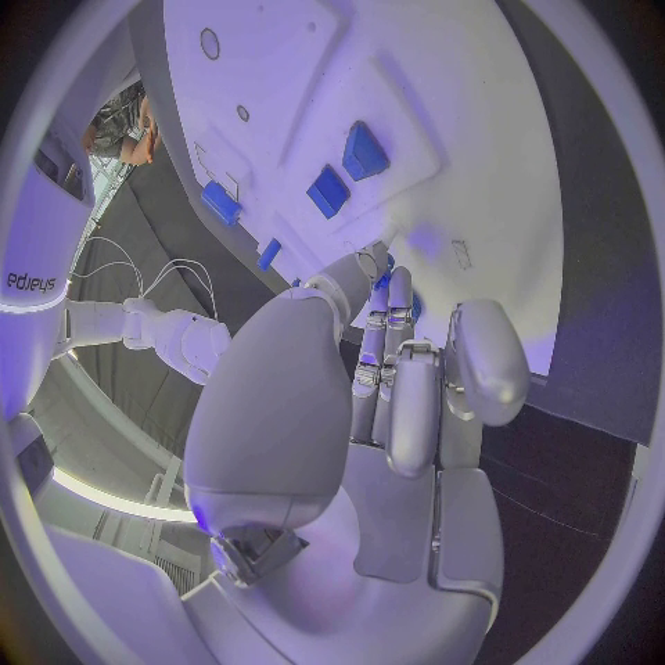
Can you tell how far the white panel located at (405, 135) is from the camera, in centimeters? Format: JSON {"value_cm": 6.3}
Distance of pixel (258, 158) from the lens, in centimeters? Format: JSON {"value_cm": 13.2}
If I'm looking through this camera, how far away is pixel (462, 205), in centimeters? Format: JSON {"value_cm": 7.7}
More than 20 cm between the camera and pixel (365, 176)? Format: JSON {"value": false}
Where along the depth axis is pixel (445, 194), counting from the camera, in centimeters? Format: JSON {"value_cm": 7.9}
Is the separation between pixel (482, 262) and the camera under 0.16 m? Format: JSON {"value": true}
